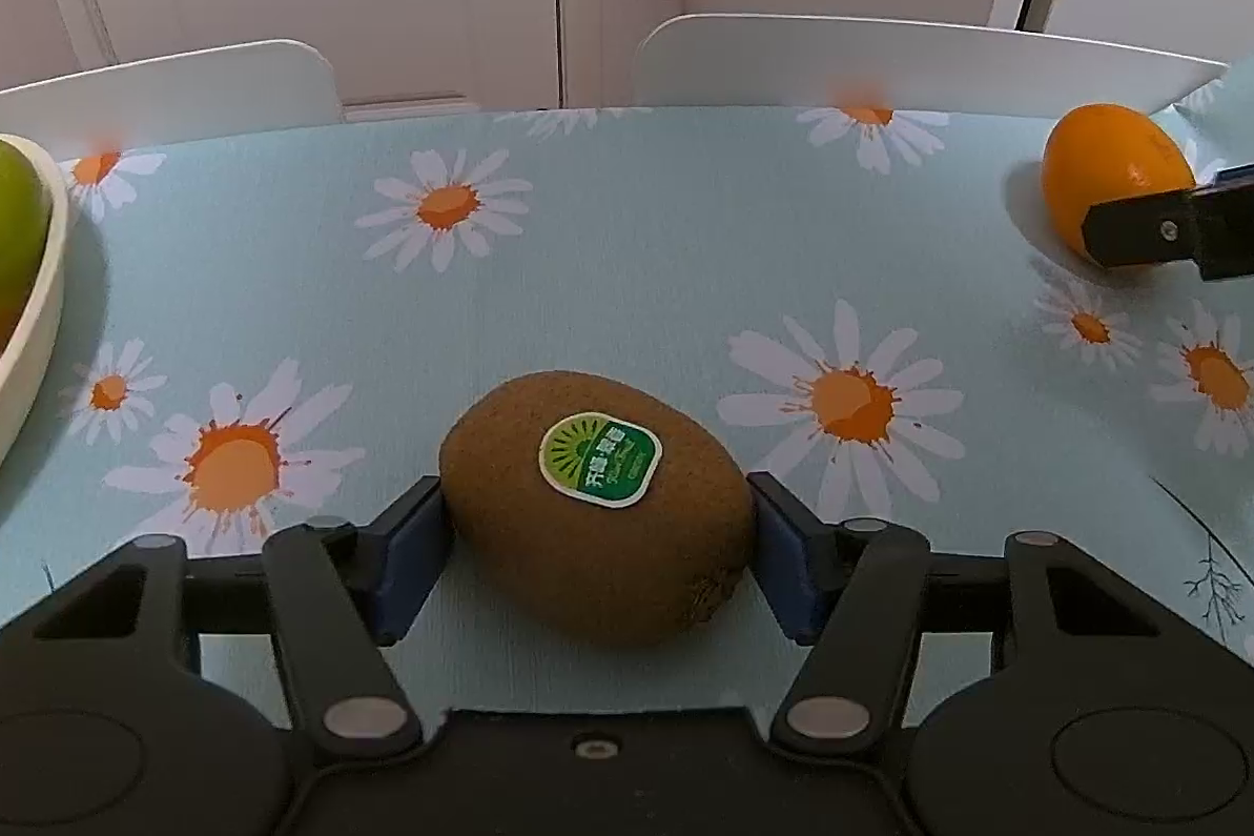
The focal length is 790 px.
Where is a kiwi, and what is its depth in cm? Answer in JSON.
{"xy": [598, 502], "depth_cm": 12.9}
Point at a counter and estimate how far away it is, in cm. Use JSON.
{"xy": [661, 239], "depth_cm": 22.7}
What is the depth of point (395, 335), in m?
0.203
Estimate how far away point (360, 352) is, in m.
0.200
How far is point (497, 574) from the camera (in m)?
0.136
